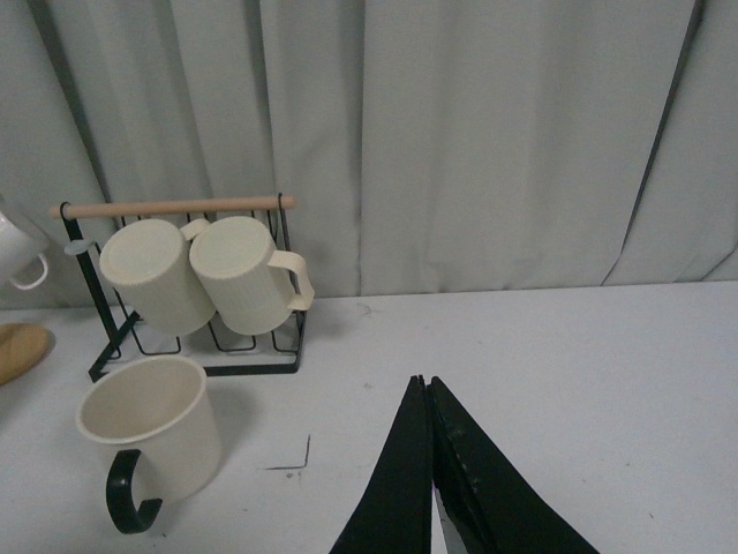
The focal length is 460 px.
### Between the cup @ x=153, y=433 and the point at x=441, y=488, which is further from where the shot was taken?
the cup @ x=153, y=433

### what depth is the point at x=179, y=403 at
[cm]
about 41.3 centimetres

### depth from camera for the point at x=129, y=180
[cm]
about 52.1 centimetres

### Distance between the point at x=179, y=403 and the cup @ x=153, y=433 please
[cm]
about 9.9 centimetres

